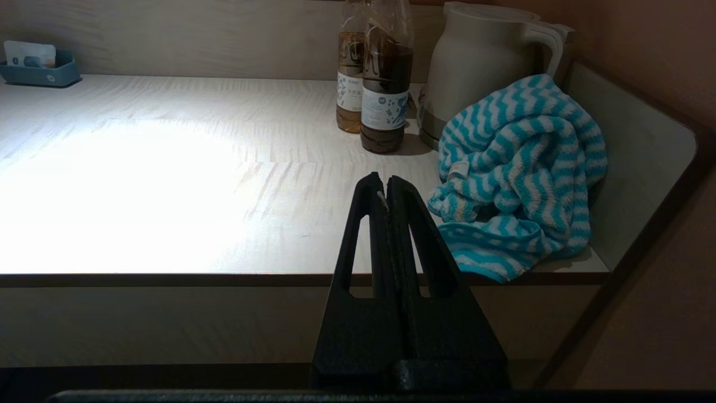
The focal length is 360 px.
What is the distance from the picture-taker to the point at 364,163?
1.665 feet

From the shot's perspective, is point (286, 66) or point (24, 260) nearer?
point (24, 260)

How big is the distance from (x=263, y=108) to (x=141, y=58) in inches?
11.95

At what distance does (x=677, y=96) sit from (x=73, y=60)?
3.009 feet

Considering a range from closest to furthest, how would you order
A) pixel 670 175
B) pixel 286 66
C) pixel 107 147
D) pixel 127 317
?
pixel 670 175, pixel 127 317, pixel 107 147, pixel 286 66

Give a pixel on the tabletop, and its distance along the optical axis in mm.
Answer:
(184, 168), 478 mm

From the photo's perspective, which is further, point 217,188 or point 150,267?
point 217,188

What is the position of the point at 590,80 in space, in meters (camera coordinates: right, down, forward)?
(0.253, -0.135, 0.389)

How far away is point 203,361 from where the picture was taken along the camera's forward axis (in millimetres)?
429

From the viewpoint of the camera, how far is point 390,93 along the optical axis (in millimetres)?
470

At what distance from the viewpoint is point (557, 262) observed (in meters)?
0.373

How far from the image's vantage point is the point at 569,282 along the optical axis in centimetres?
37.5

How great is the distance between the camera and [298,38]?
70.1cm

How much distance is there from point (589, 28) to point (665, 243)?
25.5cm

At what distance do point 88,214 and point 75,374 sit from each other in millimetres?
206

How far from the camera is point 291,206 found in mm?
426

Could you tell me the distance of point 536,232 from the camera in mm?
331

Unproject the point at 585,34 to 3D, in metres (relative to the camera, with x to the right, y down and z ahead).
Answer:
(0.268, -0.200, 0.421)
